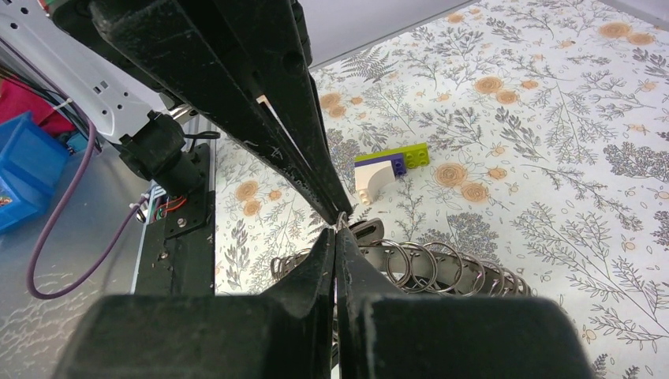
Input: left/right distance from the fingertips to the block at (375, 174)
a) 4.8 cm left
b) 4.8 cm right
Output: b
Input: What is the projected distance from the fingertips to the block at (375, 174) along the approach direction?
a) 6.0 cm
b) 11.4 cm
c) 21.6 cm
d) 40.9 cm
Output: c
